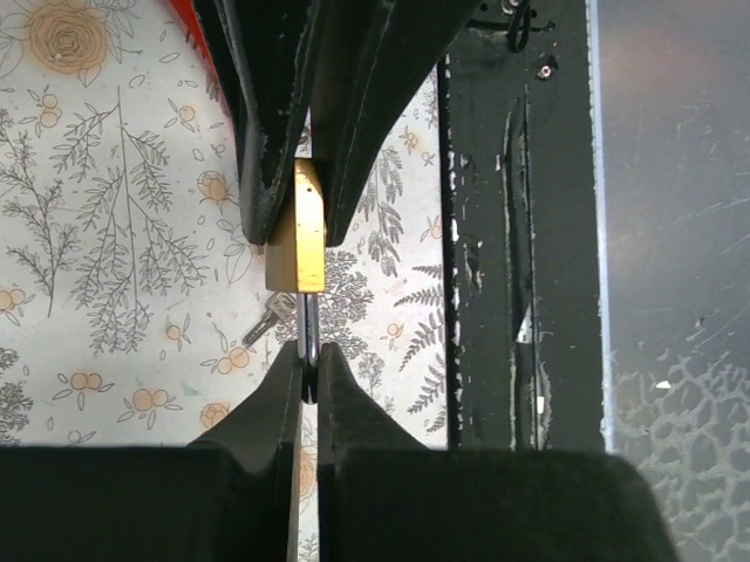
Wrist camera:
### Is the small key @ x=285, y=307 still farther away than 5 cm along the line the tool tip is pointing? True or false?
True

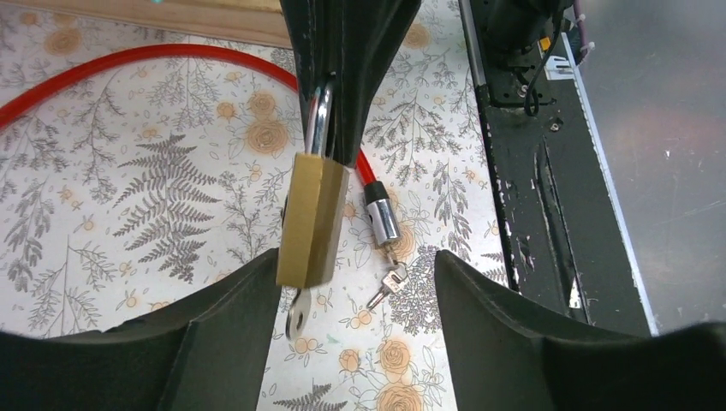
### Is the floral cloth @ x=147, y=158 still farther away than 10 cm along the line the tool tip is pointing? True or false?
True

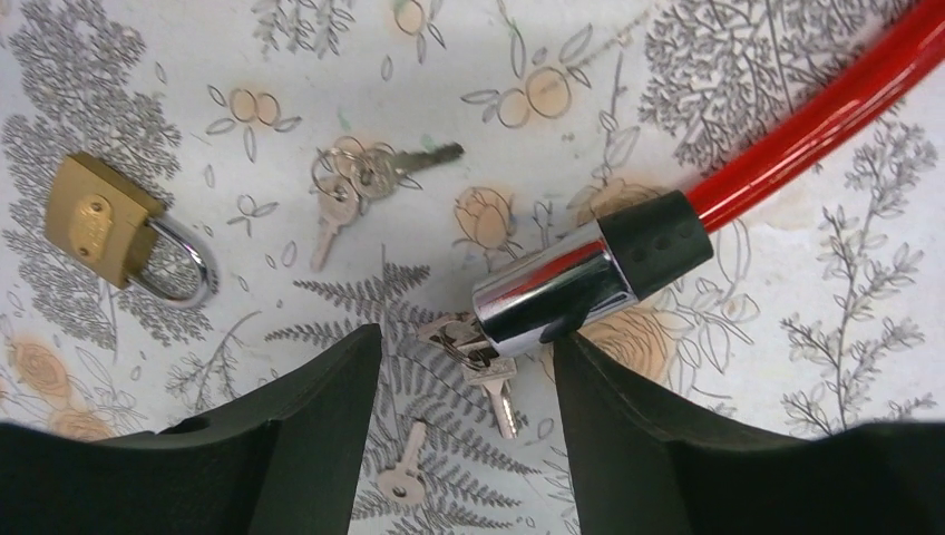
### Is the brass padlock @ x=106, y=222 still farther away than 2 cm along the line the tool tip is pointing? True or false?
True

